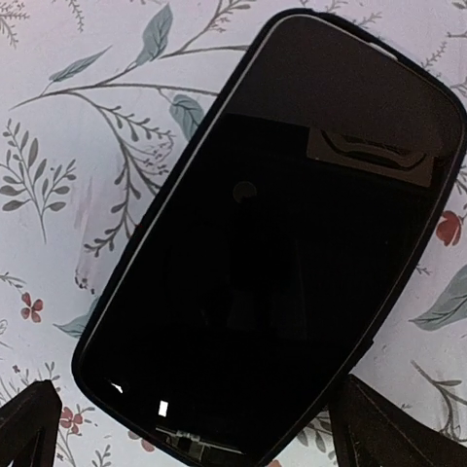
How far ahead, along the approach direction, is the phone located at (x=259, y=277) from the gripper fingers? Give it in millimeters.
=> 14
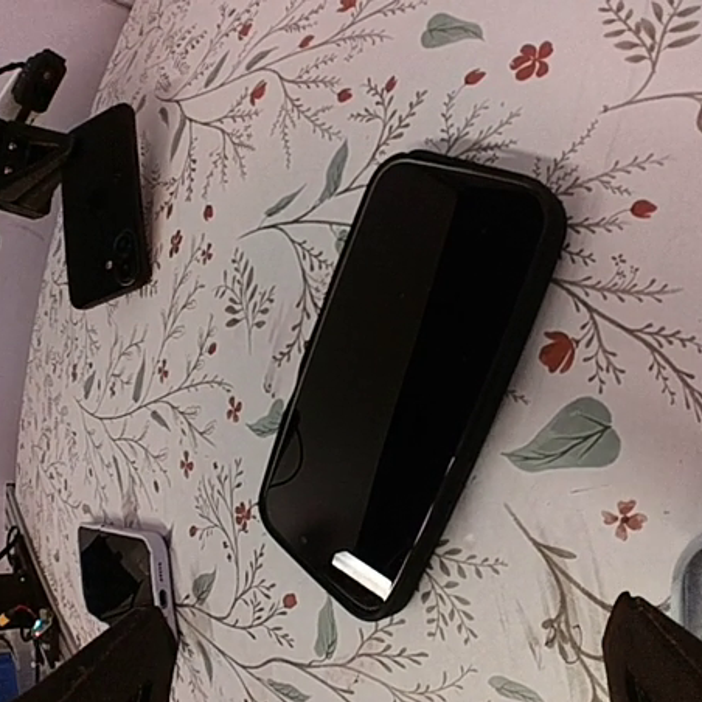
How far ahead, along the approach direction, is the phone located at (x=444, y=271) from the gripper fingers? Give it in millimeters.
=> 91
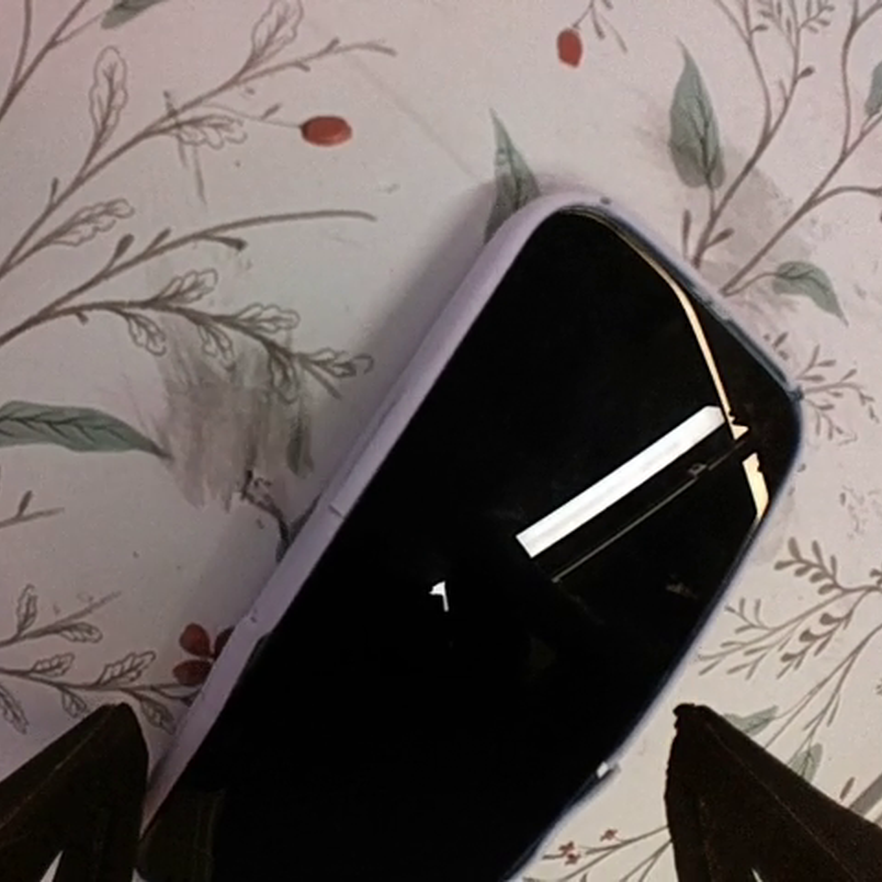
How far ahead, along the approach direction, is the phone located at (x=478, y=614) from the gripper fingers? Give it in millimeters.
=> 17
